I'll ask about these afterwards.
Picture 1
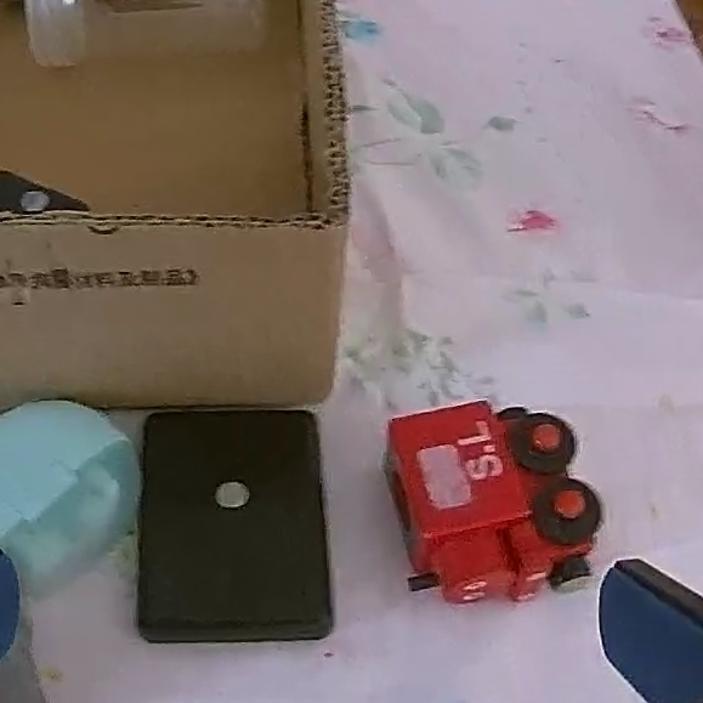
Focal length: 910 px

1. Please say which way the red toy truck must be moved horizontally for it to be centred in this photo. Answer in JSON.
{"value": "left"}
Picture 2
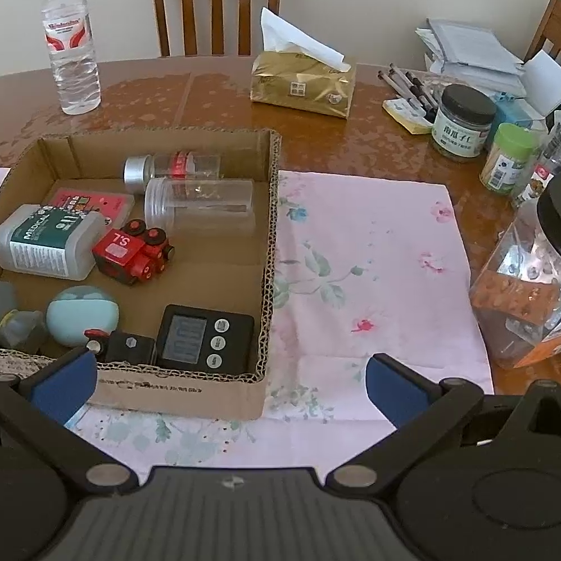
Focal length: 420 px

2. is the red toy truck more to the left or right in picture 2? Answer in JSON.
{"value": "left"}
